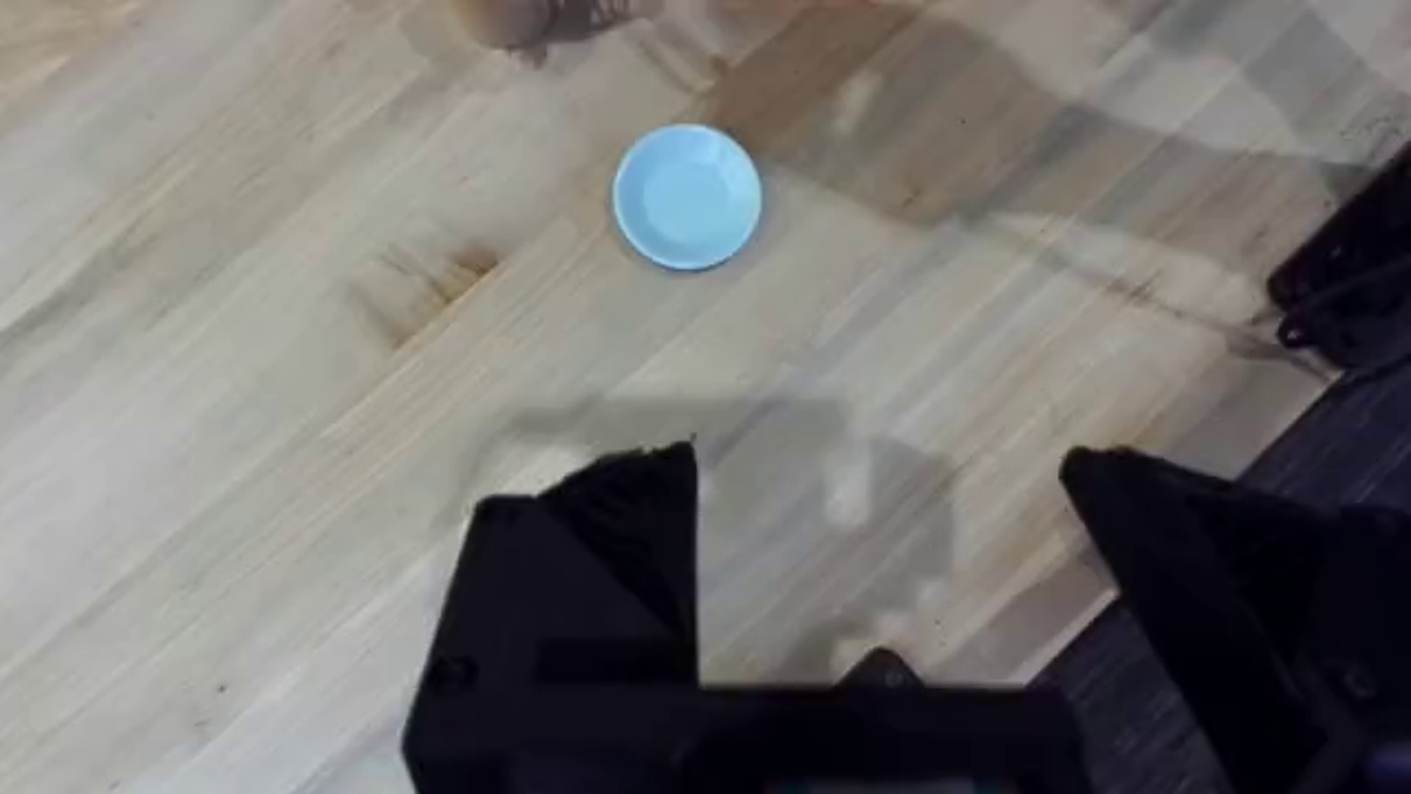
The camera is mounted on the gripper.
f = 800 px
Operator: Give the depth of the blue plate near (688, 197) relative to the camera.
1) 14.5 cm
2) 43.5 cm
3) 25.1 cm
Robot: 2
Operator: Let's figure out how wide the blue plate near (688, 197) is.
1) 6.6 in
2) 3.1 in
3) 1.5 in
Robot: 2
